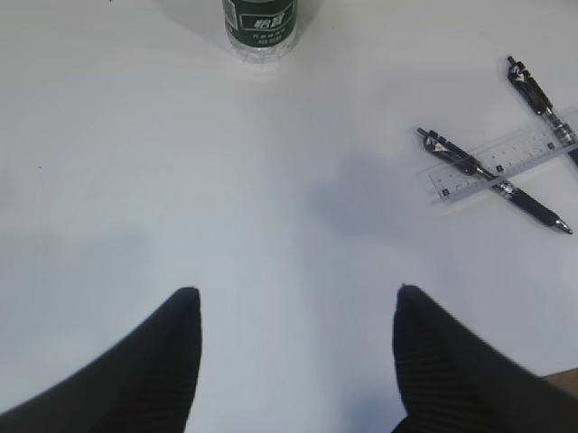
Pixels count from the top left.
Prompt: Project the fingertip-to-ruler at <506, 162> vector onto the approach axis: how long is it?
Response: 26.4 cm

Prompt: The gripper needs to line up with the ruler at <506, 162>; what side-to-side move does that take?
Response: right by 17.9 cm

